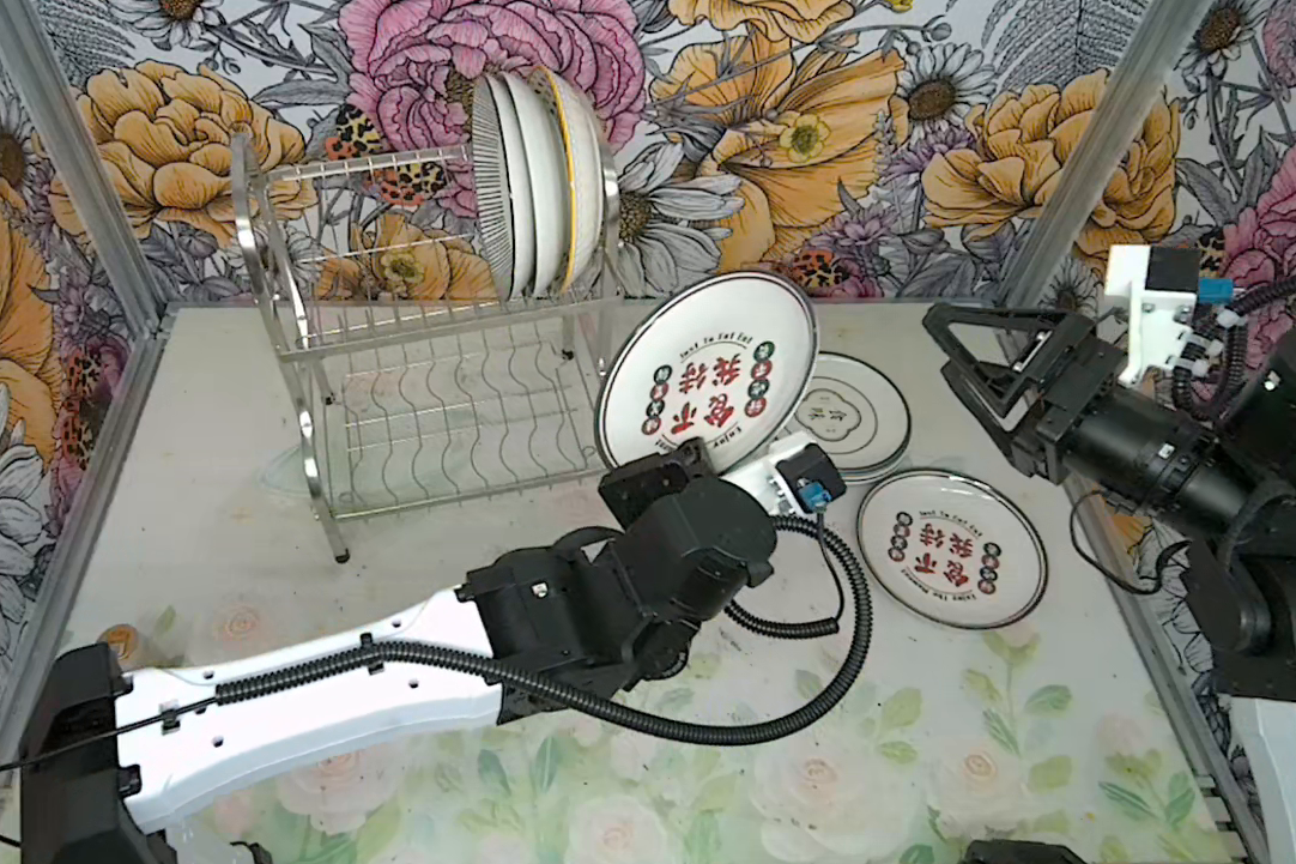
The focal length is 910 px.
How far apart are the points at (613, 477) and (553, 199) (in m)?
0.263
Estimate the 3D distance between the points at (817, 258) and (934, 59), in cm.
29.7
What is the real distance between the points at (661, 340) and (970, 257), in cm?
67.3
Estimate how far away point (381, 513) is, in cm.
94.7
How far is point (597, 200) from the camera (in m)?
0.776
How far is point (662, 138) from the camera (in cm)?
108.1
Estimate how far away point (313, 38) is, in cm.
98.5
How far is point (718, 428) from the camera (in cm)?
68.1
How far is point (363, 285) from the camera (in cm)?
124.9
